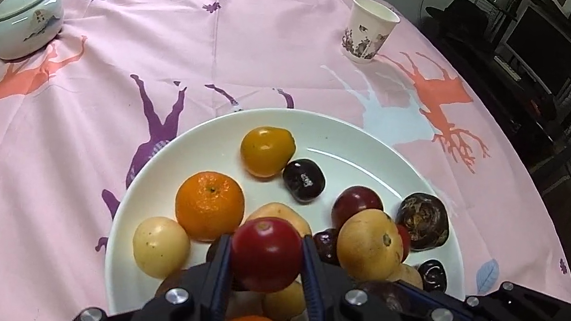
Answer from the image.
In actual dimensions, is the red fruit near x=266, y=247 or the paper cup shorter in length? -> red fruit
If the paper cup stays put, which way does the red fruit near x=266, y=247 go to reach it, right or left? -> right
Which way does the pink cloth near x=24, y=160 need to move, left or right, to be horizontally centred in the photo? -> right
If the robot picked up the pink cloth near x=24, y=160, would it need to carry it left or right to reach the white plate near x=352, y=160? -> right
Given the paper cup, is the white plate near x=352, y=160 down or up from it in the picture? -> down
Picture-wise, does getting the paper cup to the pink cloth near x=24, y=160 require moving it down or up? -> down
